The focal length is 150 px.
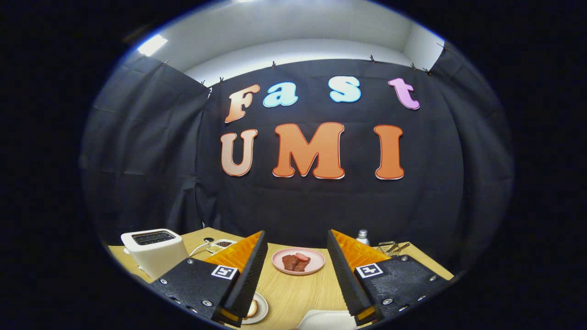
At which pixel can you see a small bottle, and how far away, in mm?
(362, 236), 392 mm

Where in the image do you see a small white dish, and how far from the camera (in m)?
(221, 245), 0.527 m

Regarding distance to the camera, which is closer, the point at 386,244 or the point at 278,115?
the point at 386,244

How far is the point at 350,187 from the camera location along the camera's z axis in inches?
27.39

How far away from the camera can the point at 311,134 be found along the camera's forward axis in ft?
2.535

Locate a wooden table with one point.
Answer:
(298, 288)

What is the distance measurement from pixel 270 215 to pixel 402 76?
1.404 m

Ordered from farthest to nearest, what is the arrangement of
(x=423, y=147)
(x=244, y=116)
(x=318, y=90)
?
(x=244, y=116)
(x=318, y=90)
(x=423, y=147)

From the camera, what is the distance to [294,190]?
0.780m

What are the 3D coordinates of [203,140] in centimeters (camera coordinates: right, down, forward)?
(-78.8, -29.0, 106.6)

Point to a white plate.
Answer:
[261, 307]

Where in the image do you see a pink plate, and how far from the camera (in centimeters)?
(298, 260), 45.7 centimeters

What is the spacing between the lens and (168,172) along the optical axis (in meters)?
0.812

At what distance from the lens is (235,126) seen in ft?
3.149

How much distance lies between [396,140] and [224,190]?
1133mm

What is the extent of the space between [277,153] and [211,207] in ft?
2.413

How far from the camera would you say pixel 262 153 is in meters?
0.858

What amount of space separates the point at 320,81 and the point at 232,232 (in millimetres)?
1330

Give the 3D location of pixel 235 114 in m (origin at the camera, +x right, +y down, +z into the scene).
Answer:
(-0.457, -0.482, 0.977)

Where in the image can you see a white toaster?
(154,250)

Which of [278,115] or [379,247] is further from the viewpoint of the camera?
[278,115]

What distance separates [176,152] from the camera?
0.886m

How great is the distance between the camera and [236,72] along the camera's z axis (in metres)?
1.232
